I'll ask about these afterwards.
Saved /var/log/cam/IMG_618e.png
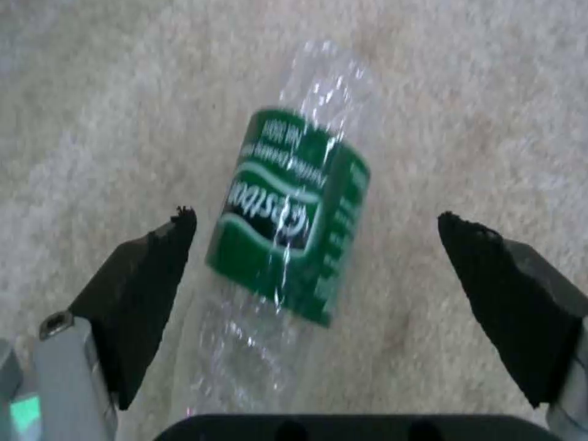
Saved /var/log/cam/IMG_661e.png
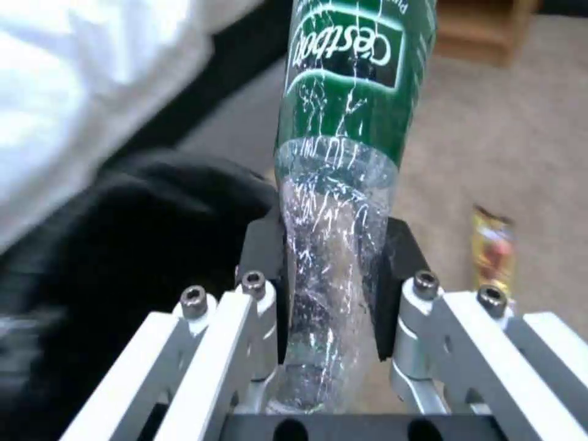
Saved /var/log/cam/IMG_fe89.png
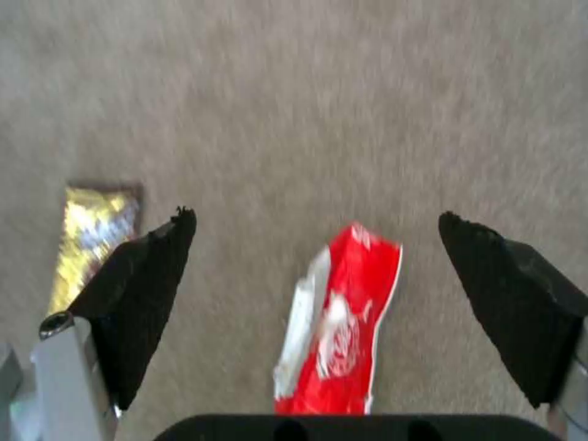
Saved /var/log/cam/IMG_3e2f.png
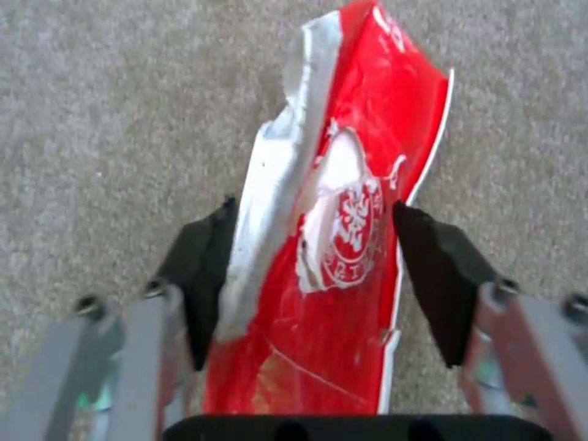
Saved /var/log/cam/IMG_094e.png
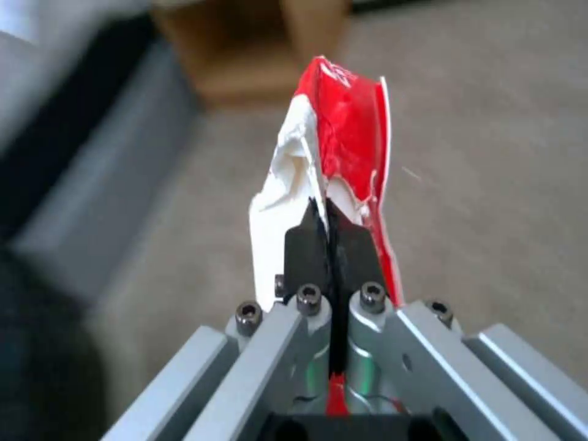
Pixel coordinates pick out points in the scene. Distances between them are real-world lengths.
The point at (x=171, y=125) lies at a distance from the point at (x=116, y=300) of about 36 cm.
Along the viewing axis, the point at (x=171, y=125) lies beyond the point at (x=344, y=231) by 68 cm.
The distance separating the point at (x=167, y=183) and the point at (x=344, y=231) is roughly 78 cm.
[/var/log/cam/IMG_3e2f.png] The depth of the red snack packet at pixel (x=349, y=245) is 12 cm.
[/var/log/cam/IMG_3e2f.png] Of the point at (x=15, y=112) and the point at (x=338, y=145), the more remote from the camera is the point at (x=15, y=112).
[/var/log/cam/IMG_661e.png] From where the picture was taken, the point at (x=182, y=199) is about 28 cm away.
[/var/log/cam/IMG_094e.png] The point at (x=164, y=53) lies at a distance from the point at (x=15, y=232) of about 44 cm.
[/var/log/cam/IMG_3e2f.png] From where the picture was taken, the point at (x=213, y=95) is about 16 cm away.
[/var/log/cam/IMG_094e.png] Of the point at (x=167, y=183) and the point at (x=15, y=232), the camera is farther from the point at (x=167, y=183).
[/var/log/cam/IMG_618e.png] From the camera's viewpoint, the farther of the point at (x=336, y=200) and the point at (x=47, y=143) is the point at (x=47, y=143).
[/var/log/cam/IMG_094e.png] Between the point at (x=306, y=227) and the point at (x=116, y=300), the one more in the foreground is the point at (x=306, y=227).
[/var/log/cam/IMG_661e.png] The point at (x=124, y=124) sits 52 cm from the camera.
